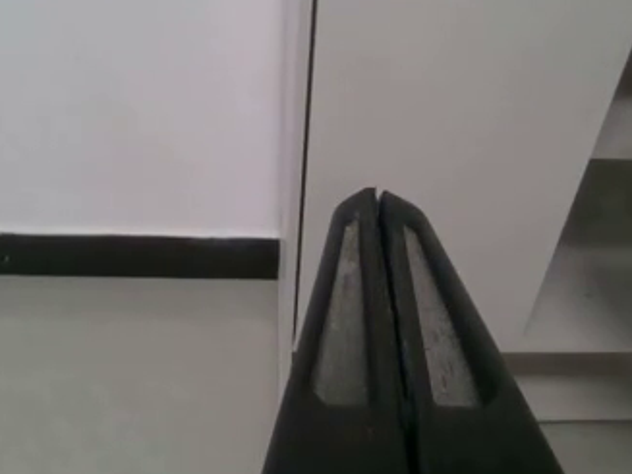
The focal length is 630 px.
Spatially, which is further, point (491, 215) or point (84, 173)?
point (84, 173)

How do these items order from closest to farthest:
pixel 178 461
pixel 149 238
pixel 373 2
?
pixel 373 2 < pixel 178 461 < pixel 149 238

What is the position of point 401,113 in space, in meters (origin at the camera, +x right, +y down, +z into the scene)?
(0.072, -0.106, 0.532)

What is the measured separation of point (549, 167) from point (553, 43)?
121 millimetres

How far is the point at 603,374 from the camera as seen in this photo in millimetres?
874

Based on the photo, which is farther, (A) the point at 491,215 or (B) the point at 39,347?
(B) the point at 39,347

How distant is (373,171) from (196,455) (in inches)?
16.61

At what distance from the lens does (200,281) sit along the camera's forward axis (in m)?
0.939

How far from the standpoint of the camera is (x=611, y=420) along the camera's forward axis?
33.03 inches

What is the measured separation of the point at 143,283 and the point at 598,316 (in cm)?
63.3

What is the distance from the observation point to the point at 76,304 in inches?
35.27

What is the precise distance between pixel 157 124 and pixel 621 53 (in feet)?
1.840

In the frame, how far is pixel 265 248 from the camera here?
3.061 ft

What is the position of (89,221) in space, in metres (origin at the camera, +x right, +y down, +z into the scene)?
(-0.327, -0.022, 0.902)

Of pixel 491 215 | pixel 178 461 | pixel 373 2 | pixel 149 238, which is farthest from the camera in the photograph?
pixel 149 238

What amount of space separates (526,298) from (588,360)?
28.0 centimetres

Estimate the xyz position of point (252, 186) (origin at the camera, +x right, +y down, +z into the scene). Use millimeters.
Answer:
(-92, -72, 892)

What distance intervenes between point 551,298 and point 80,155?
0.652 meters

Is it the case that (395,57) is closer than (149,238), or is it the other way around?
(395,57)

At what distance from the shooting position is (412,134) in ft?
1.791

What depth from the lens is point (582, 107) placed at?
0.545m

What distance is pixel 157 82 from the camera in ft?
2.608

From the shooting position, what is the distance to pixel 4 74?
0.776 m
